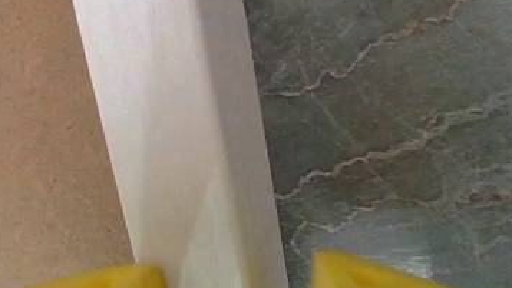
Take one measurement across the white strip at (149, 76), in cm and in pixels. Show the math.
True span ≈ 2.7 cm
Edges: (94, 85), (251, 60)
Apparent span = √((251 − 94)² + (85 − 60)²) = 159 px
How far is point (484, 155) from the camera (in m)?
0.096
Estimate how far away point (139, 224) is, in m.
0.094
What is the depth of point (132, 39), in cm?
8.6
